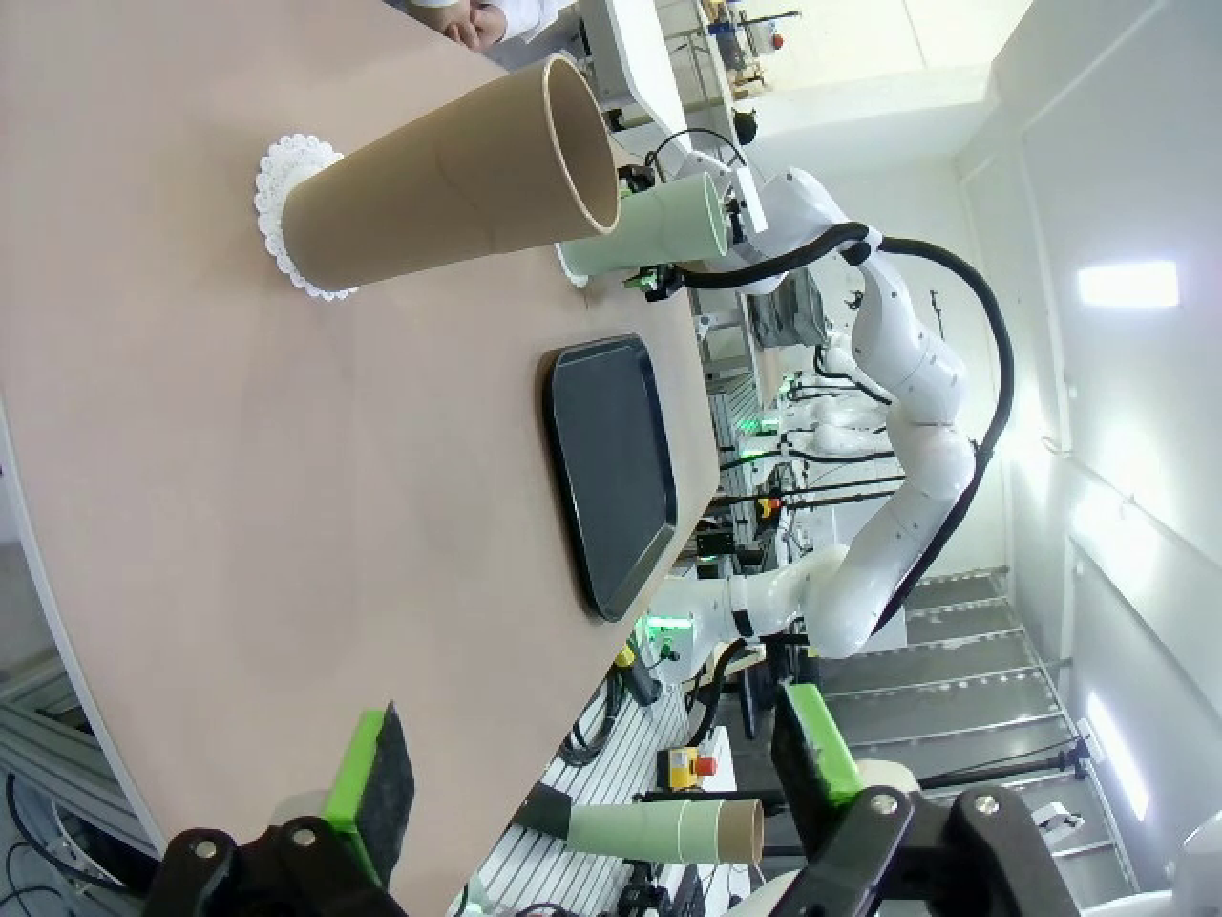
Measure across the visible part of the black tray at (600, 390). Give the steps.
True span ≈ 26.3 cm
Edges: (588, 345), (637, 590)
Span in the image = √((637 − 588)² + (590 − 345)²) = 250 px
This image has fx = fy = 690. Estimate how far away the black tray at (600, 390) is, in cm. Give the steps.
Depth = focal length × true span / span in the image = 690 × 26.3 / 250 = 72.6 cm
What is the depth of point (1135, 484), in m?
2.77
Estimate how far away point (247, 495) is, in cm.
28.2
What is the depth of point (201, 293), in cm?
26.4
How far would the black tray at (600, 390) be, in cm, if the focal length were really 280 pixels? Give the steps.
Depth = focal length × true span / span in the image = 280 × 26.3 / 250 = 29.5 cm
